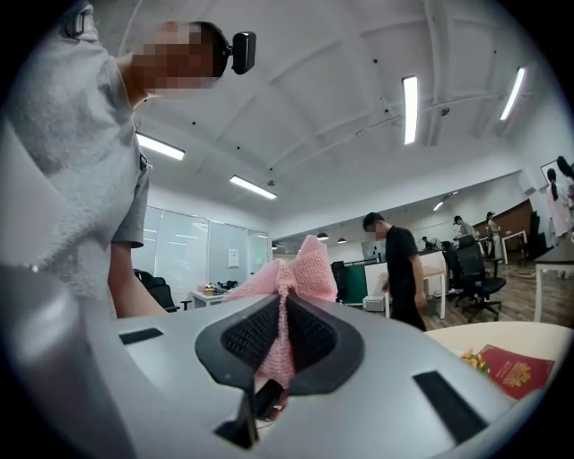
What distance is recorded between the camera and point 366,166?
3.076 m

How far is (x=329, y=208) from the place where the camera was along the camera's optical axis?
3.593m

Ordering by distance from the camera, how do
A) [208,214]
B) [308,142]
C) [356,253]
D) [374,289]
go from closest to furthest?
[374,289] → [308,142] → [208,214] → [356,253]

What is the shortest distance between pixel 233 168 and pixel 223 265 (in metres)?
2.488

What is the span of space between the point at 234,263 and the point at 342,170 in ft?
12.841

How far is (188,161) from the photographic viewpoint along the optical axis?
262.9 cm

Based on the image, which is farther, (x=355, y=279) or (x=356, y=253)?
(x=356, y=253)

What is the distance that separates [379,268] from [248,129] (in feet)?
13.057

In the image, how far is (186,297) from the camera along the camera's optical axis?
225.9cm

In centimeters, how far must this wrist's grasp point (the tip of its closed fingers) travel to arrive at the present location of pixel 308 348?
5.0

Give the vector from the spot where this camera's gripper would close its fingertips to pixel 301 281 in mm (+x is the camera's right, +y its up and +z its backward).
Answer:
(20, 4, -8)

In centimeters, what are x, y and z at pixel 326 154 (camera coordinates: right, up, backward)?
(96.0, 181.2, -306.0)

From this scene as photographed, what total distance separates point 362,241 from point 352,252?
0.526m

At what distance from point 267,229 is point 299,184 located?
1857 millimetres

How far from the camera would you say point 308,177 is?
12.616 feet

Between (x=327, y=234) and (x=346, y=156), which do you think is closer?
(x=346, y=156)

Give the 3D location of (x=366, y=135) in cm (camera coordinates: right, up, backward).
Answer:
(176.1, 204.5, -242.2)

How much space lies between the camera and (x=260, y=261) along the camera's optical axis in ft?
13.565

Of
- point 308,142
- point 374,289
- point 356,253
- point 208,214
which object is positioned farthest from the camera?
point 356,253

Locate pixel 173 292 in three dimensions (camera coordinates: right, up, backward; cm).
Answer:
(-229.3, -132.0, -208.2)

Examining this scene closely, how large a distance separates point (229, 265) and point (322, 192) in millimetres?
3279

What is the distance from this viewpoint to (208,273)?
2.808m

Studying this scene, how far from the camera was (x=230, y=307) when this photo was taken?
7.7 centimetres

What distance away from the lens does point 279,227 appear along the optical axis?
4537mm

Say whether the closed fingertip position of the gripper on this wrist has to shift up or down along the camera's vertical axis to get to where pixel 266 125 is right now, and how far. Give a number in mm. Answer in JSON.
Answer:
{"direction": "up", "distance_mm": 2095}

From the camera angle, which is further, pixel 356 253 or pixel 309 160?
pixel 356 253

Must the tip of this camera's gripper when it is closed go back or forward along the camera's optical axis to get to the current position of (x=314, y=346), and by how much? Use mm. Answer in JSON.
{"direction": "back", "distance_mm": 41}
